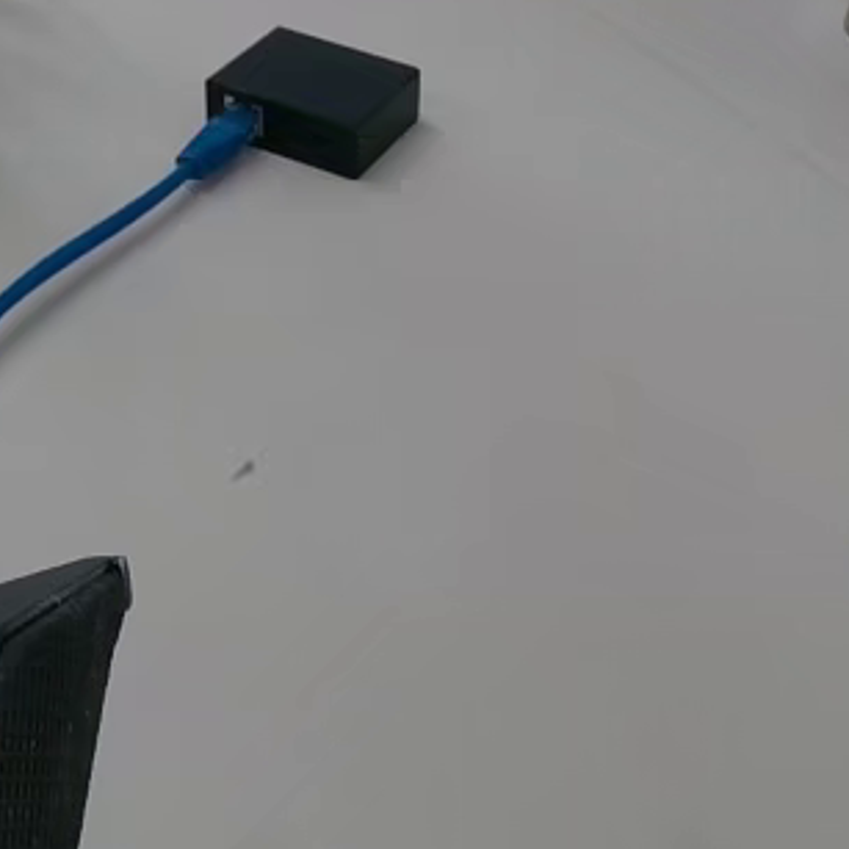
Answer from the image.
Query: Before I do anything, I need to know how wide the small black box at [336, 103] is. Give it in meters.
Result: around 0.059 m
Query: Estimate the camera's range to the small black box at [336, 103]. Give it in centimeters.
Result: around 32.7 cm
